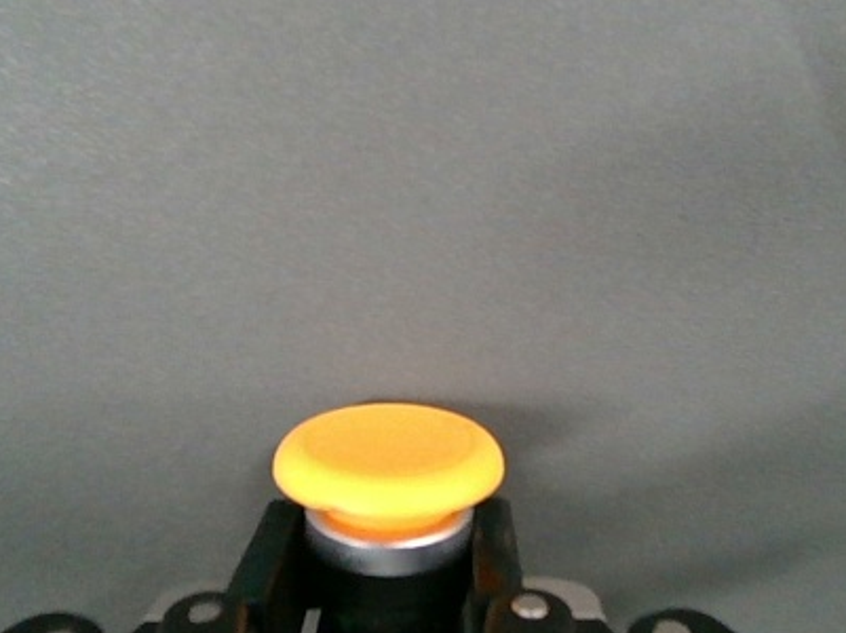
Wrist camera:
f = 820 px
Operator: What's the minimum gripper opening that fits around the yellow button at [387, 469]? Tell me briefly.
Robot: About 4.0 centimeters, judging by the image.
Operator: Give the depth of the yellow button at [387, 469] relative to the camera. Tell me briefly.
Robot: 13.8 centimeters or so.
